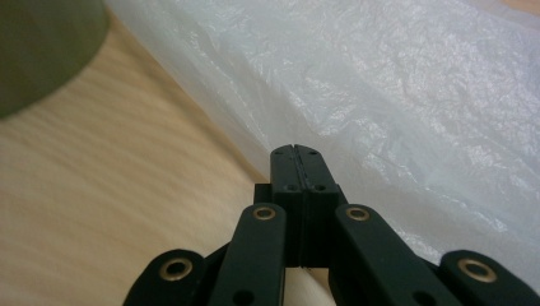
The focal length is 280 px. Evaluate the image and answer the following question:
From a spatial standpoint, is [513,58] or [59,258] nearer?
[59,258]

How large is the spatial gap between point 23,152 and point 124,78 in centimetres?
6.0

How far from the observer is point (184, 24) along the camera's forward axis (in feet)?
0.556

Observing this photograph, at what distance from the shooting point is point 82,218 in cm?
11.2

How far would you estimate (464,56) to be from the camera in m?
0.178

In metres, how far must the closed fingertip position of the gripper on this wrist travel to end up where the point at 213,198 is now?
0.036

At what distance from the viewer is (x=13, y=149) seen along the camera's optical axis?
128 millimetres

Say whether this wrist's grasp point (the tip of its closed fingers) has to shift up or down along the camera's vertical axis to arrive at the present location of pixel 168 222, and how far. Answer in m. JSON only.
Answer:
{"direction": "down", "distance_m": 0.022}

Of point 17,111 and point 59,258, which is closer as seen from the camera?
point 59,258

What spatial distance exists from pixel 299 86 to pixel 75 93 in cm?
12.2

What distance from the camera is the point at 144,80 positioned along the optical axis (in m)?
0.157

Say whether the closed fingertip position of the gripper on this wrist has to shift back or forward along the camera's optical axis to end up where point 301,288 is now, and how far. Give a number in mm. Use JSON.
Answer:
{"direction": "back", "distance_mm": 29}

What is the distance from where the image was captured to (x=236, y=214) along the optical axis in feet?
0.382

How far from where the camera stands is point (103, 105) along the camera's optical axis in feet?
0.478

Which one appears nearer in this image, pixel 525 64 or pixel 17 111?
pixel 17 111

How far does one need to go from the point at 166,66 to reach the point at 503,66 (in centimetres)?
20.9

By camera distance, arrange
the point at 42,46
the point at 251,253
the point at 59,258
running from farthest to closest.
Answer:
the point at 42,46 > the point at 59,258 > the point at 251,253

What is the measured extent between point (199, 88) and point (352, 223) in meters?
0.111

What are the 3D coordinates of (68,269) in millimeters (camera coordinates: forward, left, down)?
(101, 74, 43)

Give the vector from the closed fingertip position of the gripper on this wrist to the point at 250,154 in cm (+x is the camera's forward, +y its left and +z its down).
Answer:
(0.8, 1.7, -0.6)

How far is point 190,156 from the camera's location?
0.430ft

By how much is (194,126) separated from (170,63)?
0.160 ft

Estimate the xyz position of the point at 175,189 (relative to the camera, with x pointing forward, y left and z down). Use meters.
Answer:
(0.121, 0.041, 0.016)

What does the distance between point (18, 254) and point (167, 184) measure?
5.8 centimetres

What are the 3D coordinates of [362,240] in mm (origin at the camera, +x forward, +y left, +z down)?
(61, -21, 19)

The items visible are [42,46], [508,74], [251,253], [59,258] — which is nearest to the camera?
[251,253]

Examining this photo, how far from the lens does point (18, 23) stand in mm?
122
